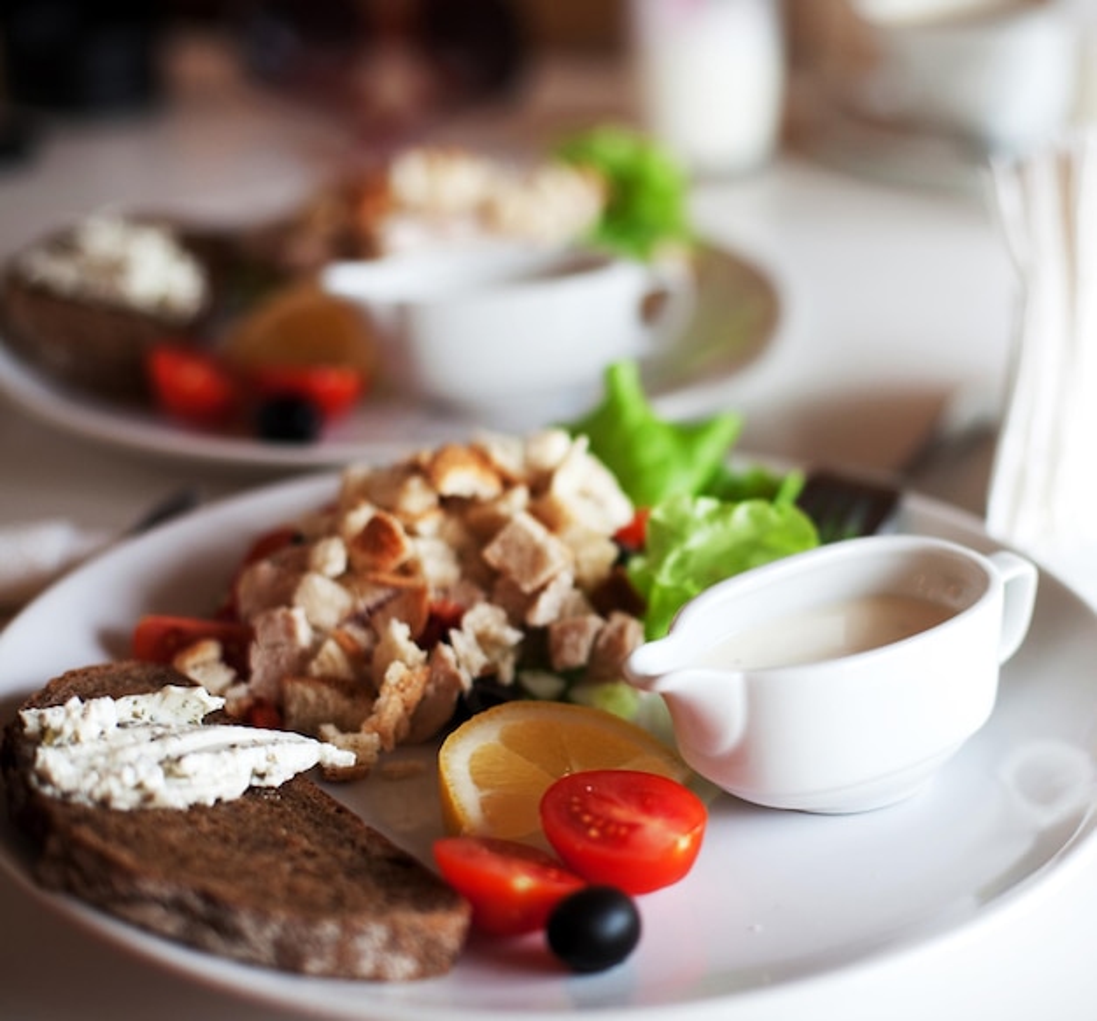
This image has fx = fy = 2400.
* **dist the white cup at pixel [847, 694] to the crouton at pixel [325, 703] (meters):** 0.136
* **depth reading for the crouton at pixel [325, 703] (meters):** 0.590
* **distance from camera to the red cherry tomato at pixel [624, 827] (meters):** 0.523
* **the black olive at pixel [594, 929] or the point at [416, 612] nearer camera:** black olive at pixel [594, 929]
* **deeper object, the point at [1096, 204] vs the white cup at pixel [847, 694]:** point at [1096, 204]
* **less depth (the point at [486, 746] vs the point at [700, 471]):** point at [486, 746]
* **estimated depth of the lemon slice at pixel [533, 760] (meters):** 0.563
